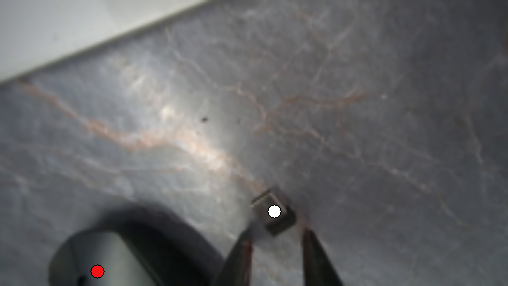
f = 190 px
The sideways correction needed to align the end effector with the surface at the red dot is 8 centimeters left.
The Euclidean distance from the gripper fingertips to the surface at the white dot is 2 centimeters.
